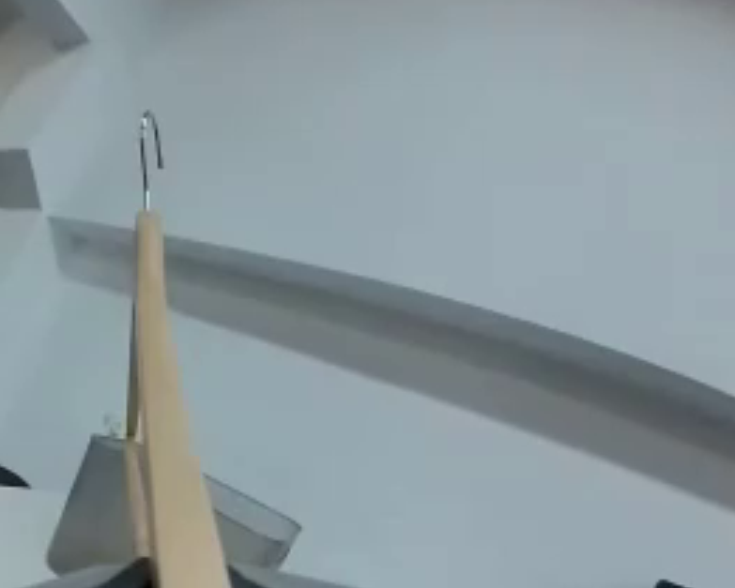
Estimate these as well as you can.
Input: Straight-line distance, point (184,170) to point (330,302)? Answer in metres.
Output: 0.549 metres
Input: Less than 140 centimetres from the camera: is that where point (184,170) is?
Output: Yep
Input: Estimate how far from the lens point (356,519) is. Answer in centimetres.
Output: 83.1 centimetres
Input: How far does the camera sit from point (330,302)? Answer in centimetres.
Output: 104.6 centimetres
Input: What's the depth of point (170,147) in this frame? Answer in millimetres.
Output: 1144 millimetres
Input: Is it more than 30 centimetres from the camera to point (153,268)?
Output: Nope
